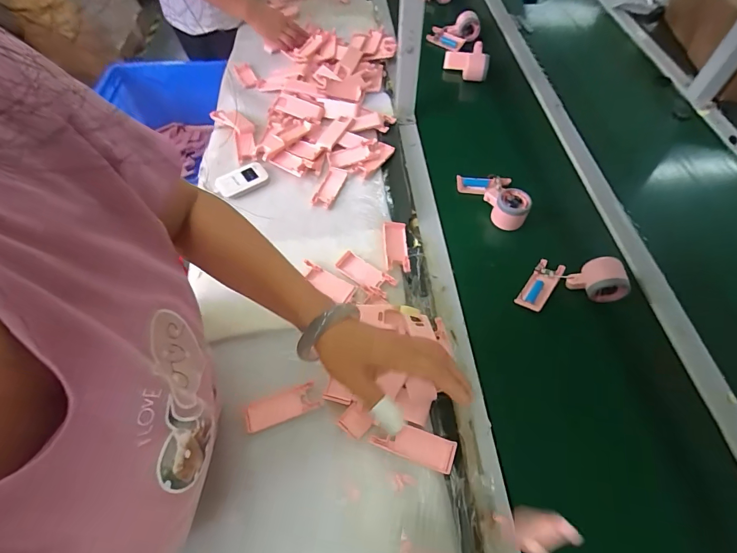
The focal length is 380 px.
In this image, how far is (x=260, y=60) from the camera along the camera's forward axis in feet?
3.659

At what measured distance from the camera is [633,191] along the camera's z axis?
945 mm

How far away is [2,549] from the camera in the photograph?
0.172 m

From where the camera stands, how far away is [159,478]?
0.254 m

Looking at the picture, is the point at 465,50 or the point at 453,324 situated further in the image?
the point at 465,50

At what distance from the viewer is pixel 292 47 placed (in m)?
0.986

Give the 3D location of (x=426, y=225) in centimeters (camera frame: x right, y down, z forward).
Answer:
(10.8, -9.4, 70.3)

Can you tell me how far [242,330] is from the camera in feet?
1.851

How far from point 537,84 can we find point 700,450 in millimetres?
804

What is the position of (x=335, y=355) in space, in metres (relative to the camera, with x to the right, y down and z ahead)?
(-0.029, 0.070, 0.341)

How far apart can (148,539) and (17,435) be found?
0.358 ft

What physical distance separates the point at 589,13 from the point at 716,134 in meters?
0.678

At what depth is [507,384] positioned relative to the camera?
742 millimetres

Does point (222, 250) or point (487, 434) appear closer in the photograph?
point (222, 250)

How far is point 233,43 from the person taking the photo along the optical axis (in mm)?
1119

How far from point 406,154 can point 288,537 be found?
0.685 meters

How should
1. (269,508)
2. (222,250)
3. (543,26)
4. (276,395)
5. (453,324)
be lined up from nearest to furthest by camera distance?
(222,250), (269,508), (276,395), (453,324), (543,26)

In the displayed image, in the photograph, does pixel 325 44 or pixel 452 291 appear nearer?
pixel 452 291

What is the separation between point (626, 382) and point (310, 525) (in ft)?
1.837

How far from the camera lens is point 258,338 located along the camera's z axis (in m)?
0.559

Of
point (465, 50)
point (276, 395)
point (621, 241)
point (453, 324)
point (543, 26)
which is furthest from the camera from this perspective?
point (543, 26)

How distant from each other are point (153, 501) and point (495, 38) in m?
1.224

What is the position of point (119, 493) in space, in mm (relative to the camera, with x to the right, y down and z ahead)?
(-150, 131, 229)
